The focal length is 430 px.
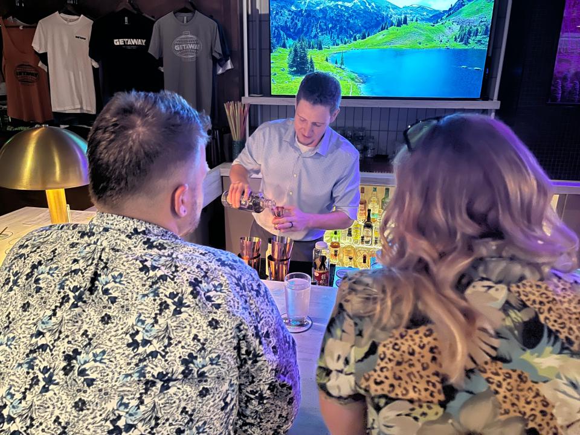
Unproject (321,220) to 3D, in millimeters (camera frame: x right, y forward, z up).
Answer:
(162, 2193, -17)

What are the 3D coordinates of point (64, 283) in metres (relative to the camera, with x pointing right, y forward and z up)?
(-0.43, 0.81, -0.13)

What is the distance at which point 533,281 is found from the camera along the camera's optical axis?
0.73 m

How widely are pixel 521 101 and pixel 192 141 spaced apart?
2.97m

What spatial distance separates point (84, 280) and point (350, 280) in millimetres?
502

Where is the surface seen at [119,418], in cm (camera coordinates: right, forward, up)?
(-30, 76, -36)

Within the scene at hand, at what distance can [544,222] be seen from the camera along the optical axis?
80cm

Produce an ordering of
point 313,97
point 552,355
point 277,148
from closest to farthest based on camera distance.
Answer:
point 552,355
point 313,97
point 277,148

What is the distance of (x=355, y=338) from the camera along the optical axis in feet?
2.61

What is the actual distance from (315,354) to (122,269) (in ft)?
2.23

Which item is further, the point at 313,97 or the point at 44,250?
the point at 313,97

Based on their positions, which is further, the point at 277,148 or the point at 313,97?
the point at 277,148

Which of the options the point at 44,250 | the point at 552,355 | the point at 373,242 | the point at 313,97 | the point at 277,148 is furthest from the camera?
the point at 373,242

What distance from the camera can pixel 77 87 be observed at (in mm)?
3893

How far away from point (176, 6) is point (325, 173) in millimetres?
2336

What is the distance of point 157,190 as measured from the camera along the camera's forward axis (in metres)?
0.91

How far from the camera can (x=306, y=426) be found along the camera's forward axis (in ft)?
3.37

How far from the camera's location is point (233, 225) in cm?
360

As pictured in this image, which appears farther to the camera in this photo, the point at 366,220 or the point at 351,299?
the point at 366,220

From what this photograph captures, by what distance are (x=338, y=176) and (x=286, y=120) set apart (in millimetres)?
474

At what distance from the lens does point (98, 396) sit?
763 mm

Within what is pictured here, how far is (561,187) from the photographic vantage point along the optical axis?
10.3 feet

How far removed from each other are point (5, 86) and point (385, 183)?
3.71 metres
